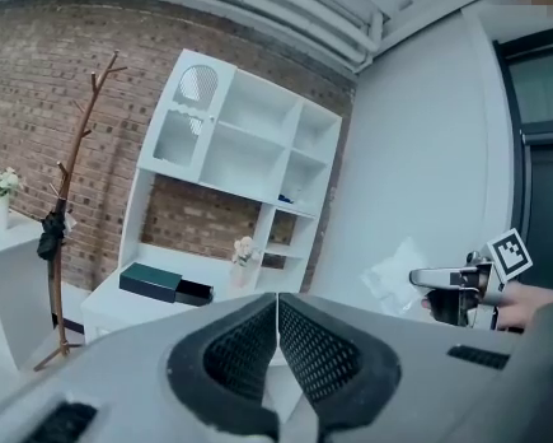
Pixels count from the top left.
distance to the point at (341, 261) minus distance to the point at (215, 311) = 49.4 inches
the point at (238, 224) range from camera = 50.0 inches
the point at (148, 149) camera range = 29.0 inches
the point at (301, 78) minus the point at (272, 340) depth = 45.6 inches
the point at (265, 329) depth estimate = 4.0 inches
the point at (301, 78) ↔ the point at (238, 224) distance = 48.6 inches
